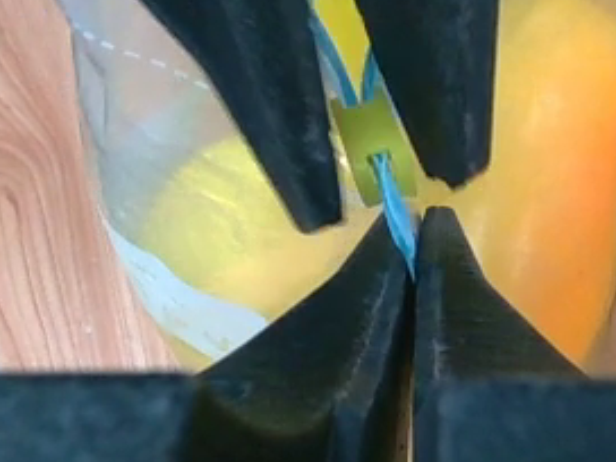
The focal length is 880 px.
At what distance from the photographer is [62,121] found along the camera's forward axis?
0.440m

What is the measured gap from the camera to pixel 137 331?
393mm

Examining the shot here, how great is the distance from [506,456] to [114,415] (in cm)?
1.5

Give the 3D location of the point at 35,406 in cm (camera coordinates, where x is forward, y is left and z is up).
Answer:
(3.6, 1.0, -0.6)

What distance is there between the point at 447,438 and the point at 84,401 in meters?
0.014

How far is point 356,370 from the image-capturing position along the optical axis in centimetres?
8.2

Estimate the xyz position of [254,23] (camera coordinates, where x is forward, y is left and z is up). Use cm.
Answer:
(9.4, 0.6, 2.2)

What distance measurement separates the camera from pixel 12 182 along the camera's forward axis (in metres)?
0.427

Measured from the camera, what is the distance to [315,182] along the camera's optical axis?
0.108 meters

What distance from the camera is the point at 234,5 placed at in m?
0.093

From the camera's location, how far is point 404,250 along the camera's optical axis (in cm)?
12.1

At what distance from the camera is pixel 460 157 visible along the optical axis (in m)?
0.116

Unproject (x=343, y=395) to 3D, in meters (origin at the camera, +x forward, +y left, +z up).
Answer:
(0.075, -0.003, -0.013)

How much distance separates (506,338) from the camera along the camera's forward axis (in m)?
0.089

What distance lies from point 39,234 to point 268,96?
0.335m
